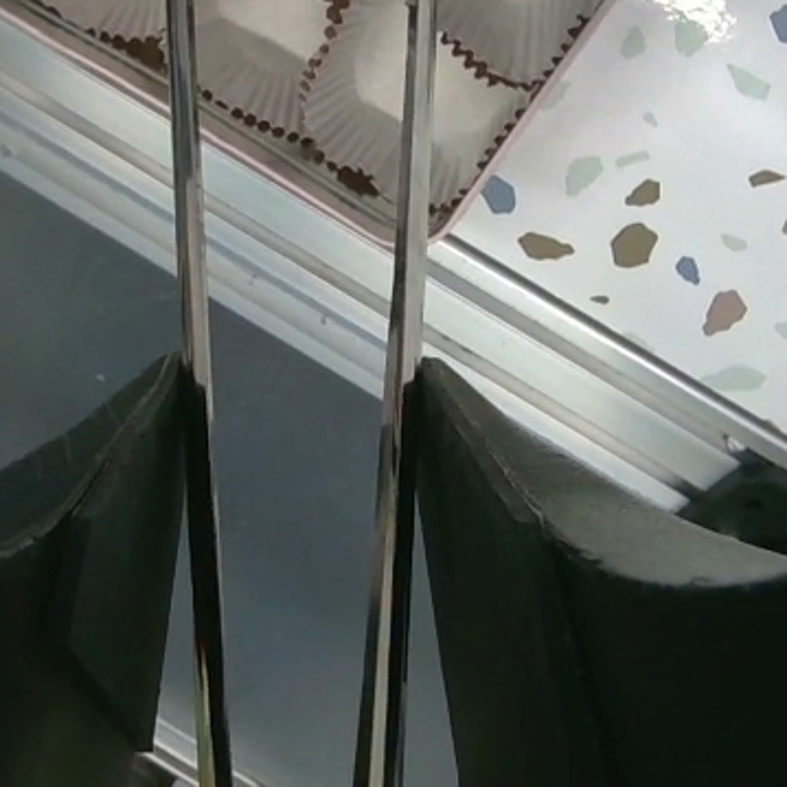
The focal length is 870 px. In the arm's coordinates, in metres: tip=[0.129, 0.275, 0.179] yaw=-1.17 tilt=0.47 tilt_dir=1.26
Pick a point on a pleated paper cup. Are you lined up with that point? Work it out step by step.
Pleated paper cup: pixel (358, 80)
Going straight down, the gripper lands at: (485, 75)
Error right in the picture ≈ -0.044 m
Error up in the picture ≈ -0.009 m
Picture right, in the arm's axes = (cos(yaw), sin(yaw)) = (cos(-1.17), sin(-1.17)) = (0.390, -0.921)
Picture up, in the arm's axes = (-sin(yaw), cos(yaw)) = (0.921, 0.390)
Move = error right × picture right + error up × picture up = -0.044 × (0.390, -0.921) + (-0.009) × (0.921, 0.390) = (-0.025, 0.037) m
New position = tip + move = (0.129, 0.275) + (-0.025, 0.037) = (0.104, 0.312) m
Length of the move = √((-0.025)² + 0.037²) = 0.045 m
Lined up (within 0.02 m)? 0.045 ≥ 0.02, so no
